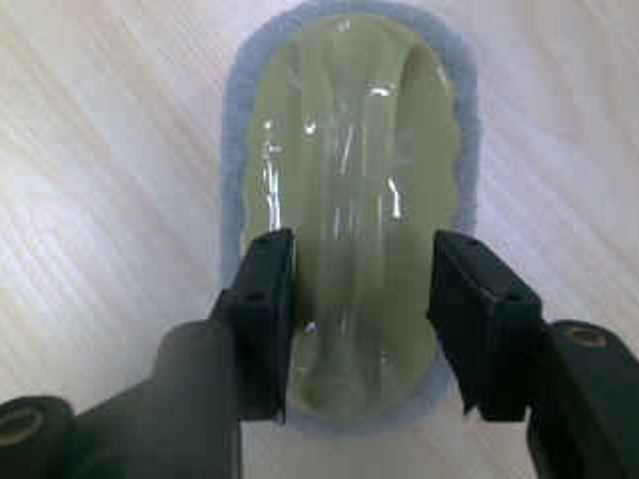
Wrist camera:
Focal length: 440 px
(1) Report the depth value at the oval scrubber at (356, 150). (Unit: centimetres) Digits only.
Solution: 9.8
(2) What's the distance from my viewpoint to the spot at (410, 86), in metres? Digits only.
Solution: 0.105
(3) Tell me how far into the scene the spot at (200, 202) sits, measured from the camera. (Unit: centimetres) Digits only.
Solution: 16.1
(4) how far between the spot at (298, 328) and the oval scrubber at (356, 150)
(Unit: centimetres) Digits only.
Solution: 4.3
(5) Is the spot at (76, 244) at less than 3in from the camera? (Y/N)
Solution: N
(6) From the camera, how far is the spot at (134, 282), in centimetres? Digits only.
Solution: 16.6
